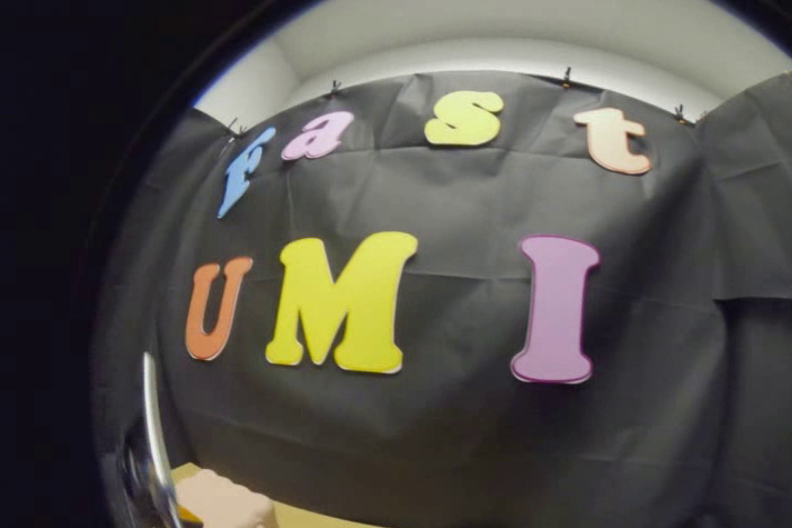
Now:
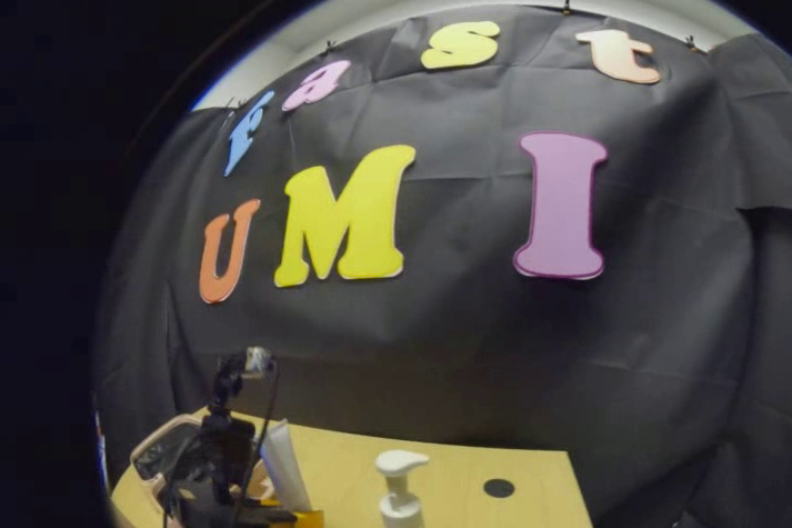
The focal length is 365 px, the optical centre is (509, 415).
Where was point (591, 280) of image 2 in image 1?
[581, 383]
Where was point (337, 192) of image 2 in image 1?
[335, 274]
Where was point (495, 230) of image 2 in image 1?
[495, 334]
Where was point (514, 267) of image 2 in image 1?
[512, 373]
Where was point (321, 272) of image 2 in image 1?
[316, 357]
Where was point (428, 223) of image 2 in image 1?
[428, 322]
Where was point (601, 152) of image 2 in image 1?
[594, 257]
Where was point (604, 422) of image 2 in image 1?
[593, 511]
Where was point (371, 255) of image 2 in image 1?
[370, 348]
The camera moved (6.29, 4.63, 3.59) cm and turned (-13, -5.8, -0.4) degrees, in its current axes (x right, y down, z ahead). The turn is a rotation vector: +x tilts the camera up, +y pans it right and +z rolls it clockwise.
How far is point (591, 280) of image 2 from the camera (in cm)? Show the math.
Match in image 1: (581, 383)
Lens distortion: too large to triangulate
Depth: about 60.6 cm
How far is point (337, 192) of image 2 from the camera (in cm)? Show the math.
Match in image 1: (335, 274)
Lens distortion: too large to triangulate
Depth: about 54.3 cm
